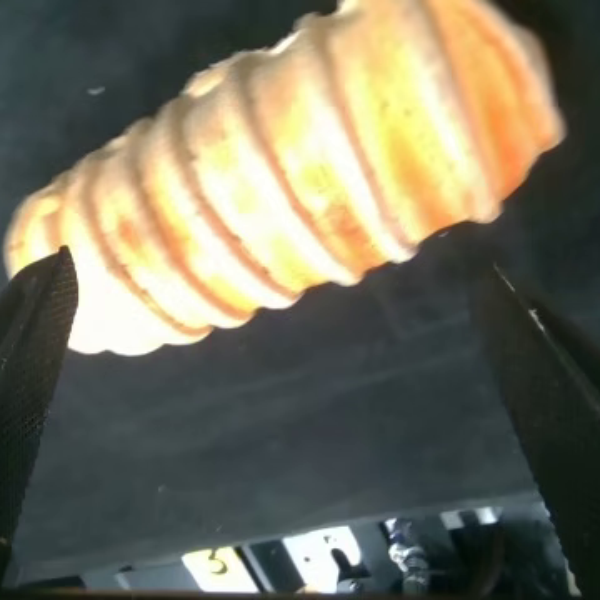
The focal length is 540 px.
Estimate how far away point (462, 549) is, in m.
0.366
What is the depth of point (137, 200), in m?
0.129
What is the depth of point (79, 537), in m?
0.368
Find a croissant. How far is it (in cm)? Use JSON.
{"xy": [355, 139], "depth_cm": 10.9}
